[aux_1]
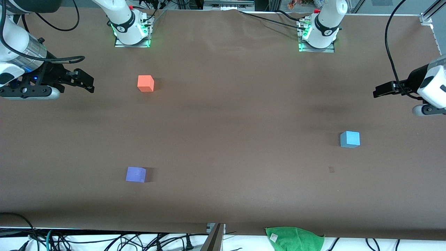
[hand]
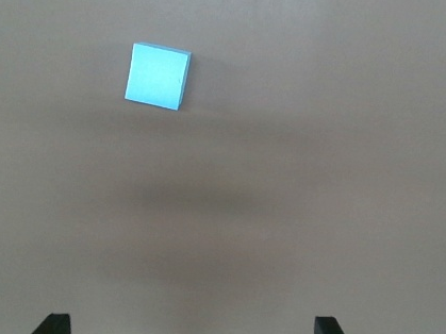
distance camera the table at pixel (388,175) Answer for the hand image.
21.8 inches
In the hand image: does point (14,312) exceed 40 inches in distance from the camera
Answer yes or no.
No
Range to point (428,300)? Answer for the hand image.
24.4 inches
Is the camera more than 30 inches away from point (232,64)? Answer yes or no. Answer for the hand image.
No
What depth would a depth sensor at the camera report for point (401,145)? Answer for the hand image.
21.3 inches
